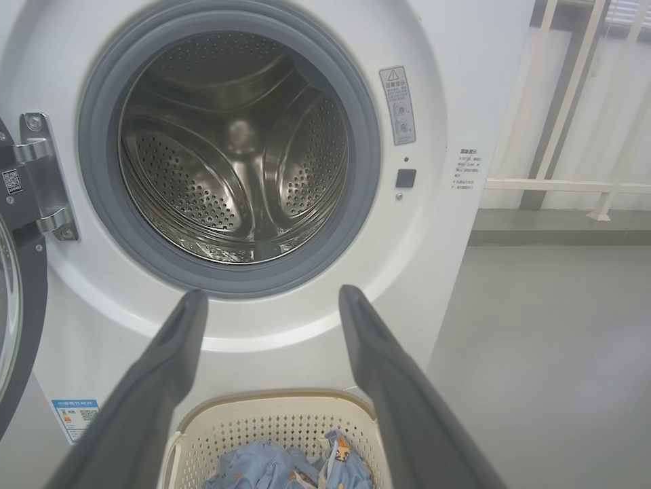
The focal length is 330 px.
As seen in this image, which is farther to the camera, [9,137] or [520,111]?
[520,111]

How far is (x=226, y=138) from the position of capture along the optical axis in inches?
24.21

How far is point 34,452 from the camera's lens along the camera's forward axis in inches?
18.23

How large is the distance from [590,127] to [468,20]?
1.398m

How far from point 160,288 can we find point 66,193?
15.2 cm

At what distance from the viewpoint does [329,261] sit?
428mm

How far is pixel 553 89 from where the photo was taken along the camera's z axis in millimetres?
1293

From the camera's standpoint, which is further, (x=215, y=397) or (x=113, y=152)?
(x=215, y=397)

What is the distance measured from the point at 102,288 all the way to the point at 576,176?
5.664 feet

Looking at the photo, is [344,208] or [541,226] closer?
[344,208]

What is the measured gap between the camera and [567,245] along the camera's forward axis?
4.659 feet

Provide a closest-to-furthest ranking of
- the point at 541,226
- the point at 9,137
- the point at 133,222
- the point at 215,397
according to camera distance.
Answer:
the point at 9,137
the point at 133,222
the point at 215,397
the point at 541,226

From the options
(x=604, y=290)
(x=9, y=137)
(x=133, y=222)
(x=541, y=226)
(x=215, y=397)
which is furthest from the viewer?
(x=541, y=226)

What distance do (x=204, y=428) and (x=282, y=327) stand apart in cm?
18.0

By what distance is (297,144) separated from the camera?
0.672 metres

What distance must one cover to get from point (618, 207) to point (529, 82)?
2.346 ft

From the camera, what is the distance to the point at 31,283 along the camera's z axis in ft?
0.922

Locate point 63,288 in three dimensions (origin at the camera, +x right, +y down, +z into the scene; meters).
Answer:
(-0.300, 0.051, 0.346)

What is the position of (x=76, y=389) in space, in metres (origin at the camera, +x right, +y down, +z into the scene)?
(-0.340, 0.200, 0.416)

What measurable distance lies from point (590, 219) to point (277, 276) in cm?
161.3

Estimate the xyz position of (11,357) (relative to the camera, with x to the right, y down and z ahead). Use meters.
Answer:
(-0.273, 0.100, 0.253)

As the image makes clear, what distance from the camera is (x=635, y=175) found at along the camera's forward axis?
1459mm

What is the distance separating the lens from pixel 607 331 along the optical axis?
93.8 cm
